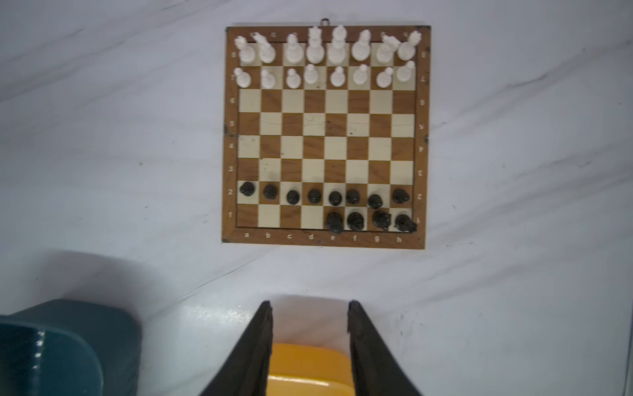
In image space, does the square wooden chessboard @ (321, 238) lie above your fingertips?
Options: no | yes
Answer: yes
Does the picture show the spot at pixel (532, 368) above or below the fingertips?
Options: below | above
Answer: below
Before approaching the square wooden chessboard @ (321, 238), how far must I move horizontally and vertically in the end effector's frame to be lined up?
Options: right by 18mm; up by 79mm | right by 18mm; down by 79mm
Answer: right by 18mm; down by 79mm
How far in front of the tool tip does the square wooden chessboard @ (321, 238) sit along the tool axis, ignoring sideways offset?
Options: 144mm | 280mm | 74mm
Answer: 144mm
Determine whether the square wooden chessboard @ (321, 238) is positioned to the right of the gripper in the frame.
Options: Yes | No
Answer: Yes
